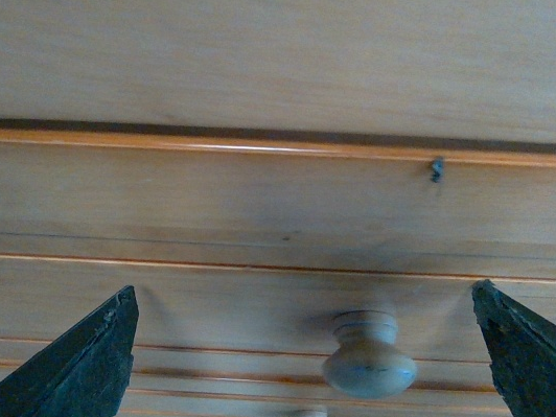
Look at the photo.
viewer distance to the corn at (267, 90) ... corn not found
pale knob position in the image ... (368, 352)
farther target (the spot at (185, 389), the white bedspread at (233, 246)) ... not in frame
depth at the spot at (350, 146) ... 64 mm
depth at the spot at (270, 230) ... 81 mm
